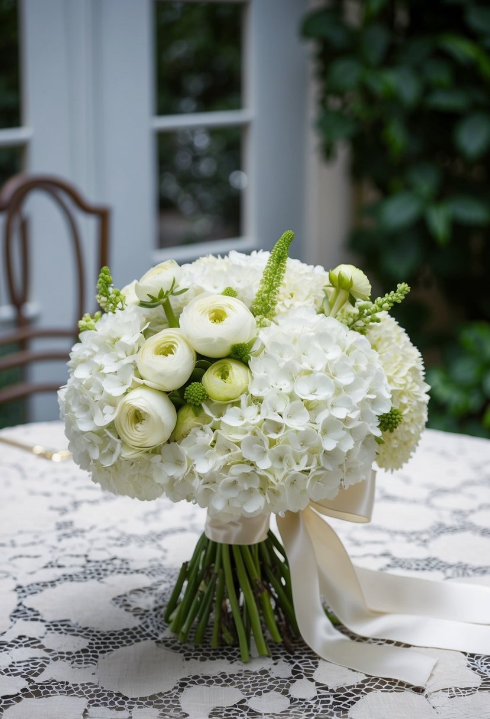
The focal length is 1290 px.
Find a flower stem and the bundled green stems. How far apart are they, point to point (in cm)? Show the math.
Flower stem: at (235, 603), depth ≈ 93.0 cm
Bundled green stems: at (234, 596), depth ≈ 92.6 cm
Offset across the image ≈ 0.6 cm
Depth offset = 93.0 − 92.6 = 0.4 cm
Distance = √(offset across the image² + depth offset²) = √(0.6² + 0.4²) = 0.7 cm
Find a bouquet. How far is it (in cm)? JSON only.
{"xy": [242, 418], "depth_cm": 84.6}
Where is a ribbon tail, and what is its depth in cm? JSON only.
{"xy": [325, 628], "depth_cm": 94.3}
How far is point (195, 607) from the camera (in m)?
0.950
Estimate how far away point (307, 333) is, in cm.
87.3
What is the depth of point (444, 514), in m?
1.164
